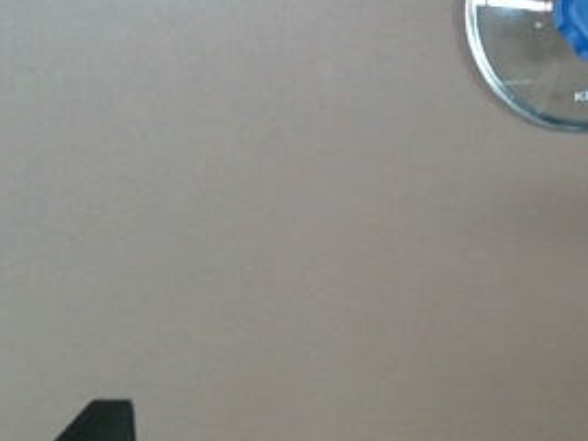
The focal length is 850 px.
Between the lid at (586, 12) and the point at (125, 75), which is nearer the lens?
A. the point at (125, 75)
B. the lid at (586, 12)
B
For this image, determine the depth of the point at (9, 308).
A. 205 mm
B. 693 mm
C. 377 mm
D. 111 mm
B
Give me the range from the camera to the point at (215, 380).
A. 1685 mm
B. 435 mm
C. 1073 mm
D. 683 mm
D
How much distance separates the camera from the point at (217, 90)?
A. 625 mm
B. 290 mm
A
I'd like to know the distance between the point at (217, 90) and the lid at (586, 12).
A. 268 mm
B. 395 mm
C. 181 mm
A
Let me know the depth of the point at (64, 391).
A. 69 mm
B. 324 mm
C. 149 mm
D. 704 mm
D
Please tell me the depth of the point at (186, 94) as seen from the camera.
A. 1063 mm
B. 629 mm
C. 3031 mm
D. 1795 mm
B
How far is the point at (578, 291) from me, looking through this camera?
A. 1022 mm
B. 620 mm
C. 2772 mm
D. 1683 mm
B
